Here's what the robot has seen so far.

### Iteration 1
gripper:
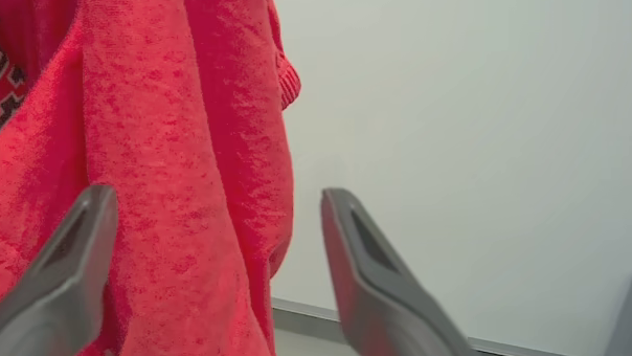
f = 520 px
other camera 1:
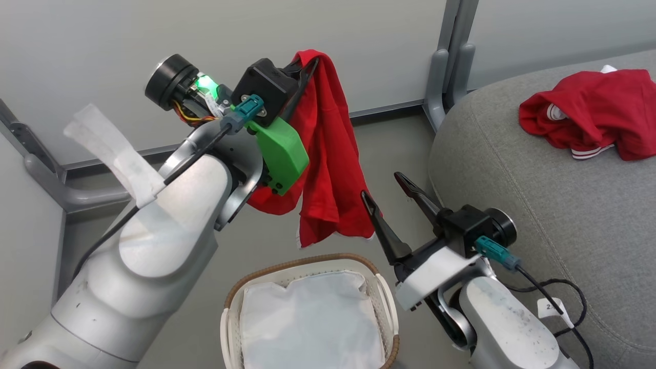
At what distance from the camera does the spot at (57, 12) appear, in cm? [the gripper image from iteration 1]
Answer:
13.3
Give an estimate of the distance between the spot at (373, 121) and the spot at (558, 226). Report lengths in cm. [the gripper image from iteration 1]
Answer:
25.1

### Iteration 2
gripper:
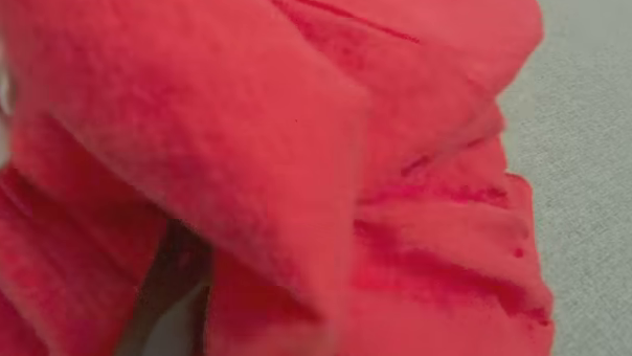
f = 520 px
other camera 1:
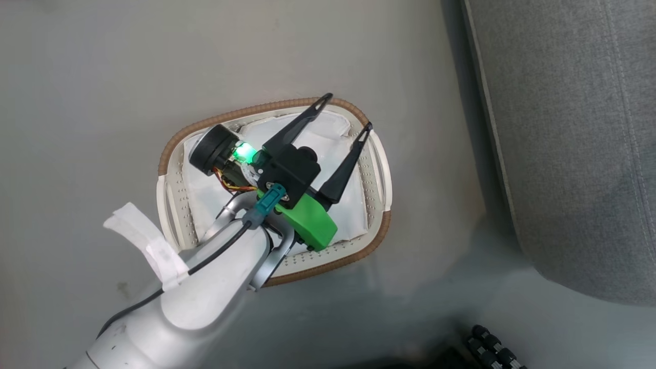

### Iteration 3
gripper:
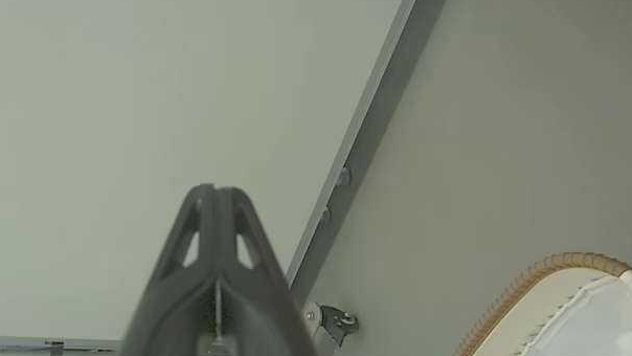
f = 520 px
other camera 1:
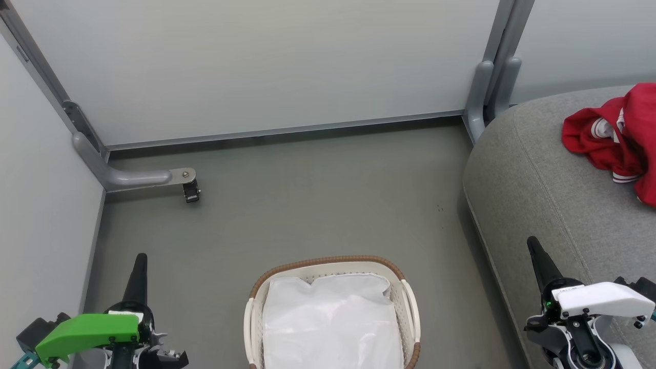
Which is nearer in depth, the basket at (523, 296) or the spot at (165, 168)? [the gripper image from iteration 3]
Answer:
basket at (523, 296)
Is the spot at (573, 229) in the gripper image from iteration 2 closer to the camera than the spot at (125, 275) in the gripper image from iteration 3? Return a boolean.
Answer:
True
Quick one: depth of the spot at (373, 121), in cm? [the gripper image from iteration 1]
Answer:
67.4
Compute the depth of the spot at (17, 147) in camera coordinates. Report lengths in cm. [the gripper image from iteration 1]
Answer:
11.9
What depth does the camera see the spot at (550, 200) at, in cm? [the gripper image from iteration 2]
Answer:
27.4
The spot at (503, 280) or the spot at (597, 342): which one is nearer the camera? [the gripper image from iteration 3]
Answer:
spot at (597, 342)
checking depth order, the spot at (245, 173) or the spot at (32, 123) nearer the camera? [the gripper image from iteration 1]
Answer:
spot at (32, 123)
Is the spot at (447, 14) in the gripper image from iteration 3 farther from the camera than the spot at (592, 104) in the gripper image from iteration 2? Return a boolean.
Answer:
True
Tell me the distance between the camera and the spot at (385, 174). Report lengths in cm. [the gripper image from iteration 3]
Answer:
86.9
